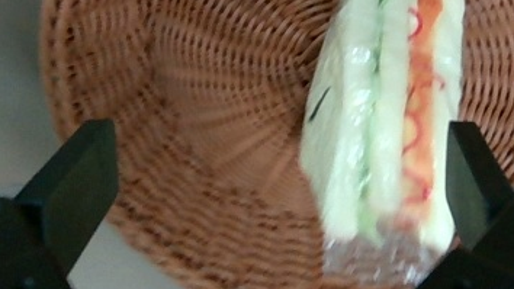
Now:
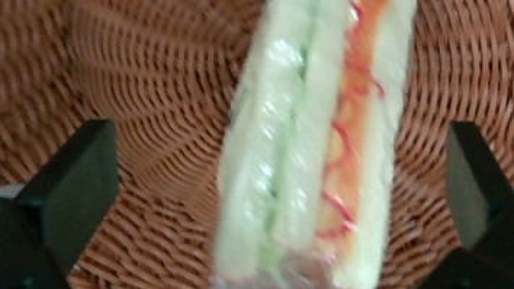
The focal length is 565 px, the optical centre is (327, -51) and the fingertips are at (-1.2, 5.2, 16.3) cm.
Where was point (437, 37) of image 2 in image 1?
[478, 34]
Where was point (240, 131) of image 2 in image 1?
[327, 122]
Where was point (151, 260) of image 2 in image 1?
[232, 242]
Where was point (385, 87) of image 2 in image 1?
[446, 79]
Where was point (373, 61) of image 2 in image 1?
[434, 58]
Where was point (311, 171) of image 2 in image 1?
[393, 150]
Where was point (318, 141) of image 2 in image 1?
[396, 126]
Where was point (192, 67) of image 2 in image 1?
[265, 71]
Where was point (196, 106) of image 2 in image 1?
[270, 105]
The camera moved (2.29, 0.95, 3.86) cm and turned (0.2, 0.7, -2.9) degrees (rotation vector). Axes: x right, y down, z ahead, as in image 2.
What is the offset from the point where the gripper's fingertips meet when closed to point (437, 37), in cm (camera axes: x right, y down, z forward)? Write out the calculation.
Match in image 1: (478, 34)
Lens distortion: small
Without the rotation = (478, 34) rotated by (-0.2, -0.7, 2.9) degrees = (466, 43)
Disparity in x = 466 − 437 = 29 px
Pixels from centre = 466 − 327 = 139 px
Depth = (focal length × move right − pixels from centre × move ahead) ÷ disparity = (565 × 2.29 − 139 × 3.86) ÷ 29 = (1293.85 − 536.54) ÷ 29 = 757.31 ÷ 29 = 26.1 cm
Right of the camera = (x − centre x) × depth ÷ focal length = (437 − 327) × 26.1 ÷ 565 = 5.1 cm
Down from the camera = (y − centre y) × depth ÷ focal length = (37 − (-51)) × 26.1 ÷ 565 = 4.1 cm
Offset = (right, down, depth) − fingertips = (5.1, 4.1, 26.1) − (-1.2, 5.2, 16.3) = (6.3, -1.1, 9.8) cm
Would closing now pinch that exact spot? no
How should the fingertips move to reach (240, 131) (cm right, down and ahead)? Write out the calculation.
Match in image 1: (327, 122)
Lens distortion: small
Without the rotation = (327, 122) rotated by (-0.2, -0.7, 2.9) degrees = (311, 124)
Disparity in x = 311 − 240 = 71 px
Pixels from centre = 311 − 327 = -16 px
Depth = (focal length × move right − pixels from centre × move ahead) ÷ disparity = (565 × 2.29 − (-16) × 3.86) ÷ 71 = (1293.85 − (-61.76)) ÷ 71 = 1355.61 ÷ 71 = 19.1 cm
Right of the camera = (x − centre x) × depth ÷ focal length = (240 − 327) × 19.1 ÷ 565 = -2.9 cm
Down from the camera = (y − centre y) × depth ÷ focal length = (131 − (-51)) × 19.1 ÷ 565 = 6.2 cm
Offset = (right, down, depth) − fingertips = (-2.9, 6.2, 19.1) − (-1.2, 5.2, 16.3) = (-1.7, 1.0, 2.8) cm
Would closing now pinch that exact spot? no
